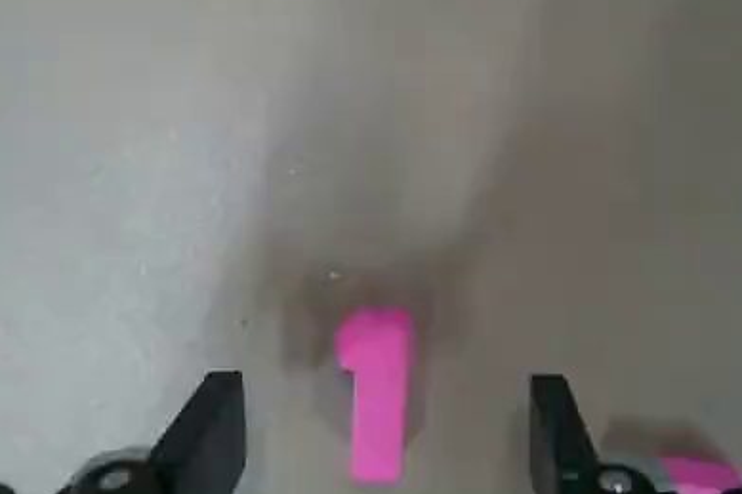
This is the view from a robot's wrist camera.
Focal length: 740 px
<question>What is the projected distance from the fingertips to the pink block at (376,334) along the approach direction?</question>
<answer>0.008 m</answer>
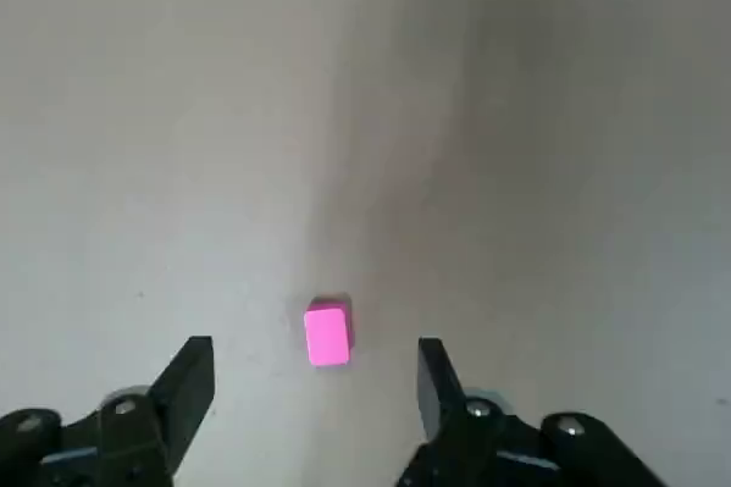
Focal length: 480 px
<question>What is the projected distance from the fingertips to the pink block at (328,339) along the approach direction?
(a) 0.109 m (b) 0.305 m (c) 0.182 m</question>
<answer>(a) 0.109 m</answer>
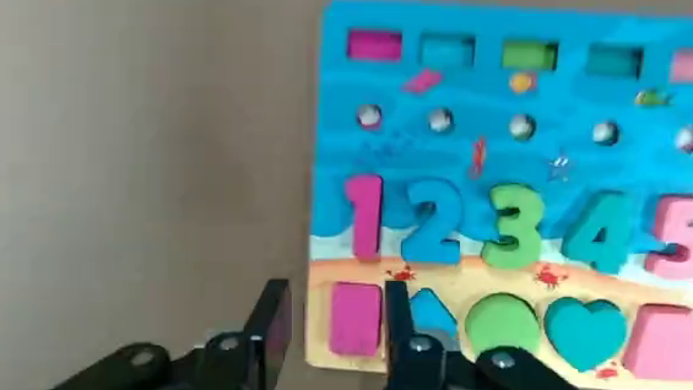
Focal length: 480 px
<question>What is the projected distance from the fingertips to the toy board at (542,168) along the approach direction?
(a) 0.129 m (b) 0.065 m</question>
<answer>(b) 0.065 m</answer>
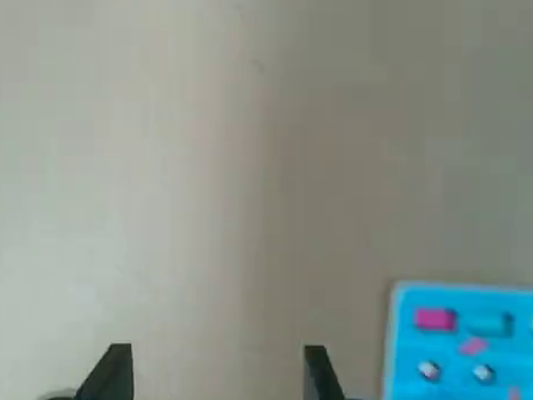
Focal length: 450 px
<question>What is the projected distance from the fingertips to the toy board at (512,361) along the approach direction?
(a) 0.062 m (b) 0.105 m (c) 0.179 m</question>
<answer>(b) 0.105 m</answer>
